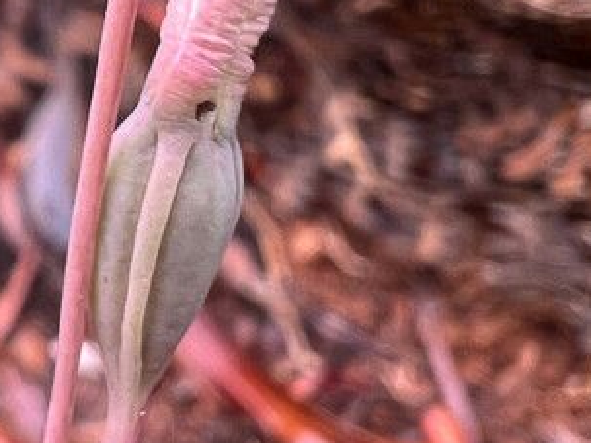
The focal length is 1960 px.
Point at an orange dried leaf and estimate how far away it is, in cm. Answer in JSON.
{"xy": [326, 434], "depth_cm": 13.4}
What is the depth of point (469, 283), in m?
0.141
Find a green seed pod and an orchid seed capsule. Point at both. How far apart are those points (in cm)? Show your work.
Green seed pod: at (158, 241), depth ≈ 9.1 cm
Orchid seed capsule: at (196, 96), depth ≈ 8.9 cm
Difference across the image ≈ 0.7 cm
Depth difference = 9.1 - 8.9 = 0.2 cm
Total distance = √(difference across the image² + depth difference²) = √(0.7² + 0.2²) = 0.7 cm
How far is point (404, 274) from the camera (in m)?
0.144
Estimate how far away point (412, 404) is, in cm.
13.8
